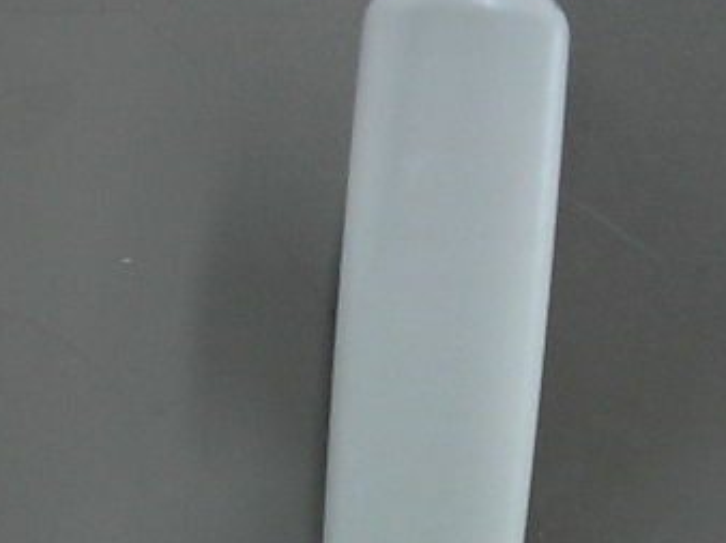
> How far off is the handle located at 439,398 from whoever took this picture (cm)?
19 centimetres
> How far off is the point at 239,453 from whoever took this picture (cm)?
24 centimetres
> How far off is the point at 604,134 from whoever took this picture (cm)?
23 centimetres
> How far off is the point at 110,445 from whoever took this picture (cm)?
25 centimetres
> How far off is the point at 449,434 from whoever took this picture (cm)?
19 centimetres
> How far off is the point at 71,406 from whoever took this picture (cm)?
25 centimetres
